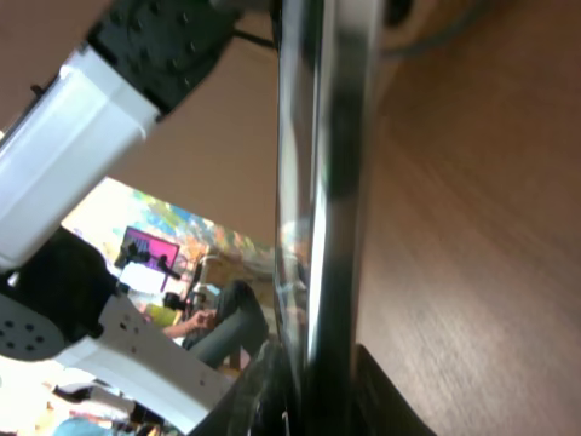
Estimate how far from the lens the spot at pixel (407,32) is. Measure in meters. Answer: About 0.856 m
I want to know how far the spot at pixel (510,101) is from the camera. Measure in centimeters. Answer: About 45.3 cm
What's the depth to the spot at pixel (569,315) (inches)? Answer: About 11.5 in
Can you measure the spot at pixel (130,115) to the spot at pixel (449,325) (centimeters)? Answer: About 35.7 cm
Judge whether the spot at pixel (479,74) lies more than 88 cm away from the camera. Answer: Nope
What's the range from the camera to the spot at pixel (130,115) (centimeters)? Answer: About 25.0 cm
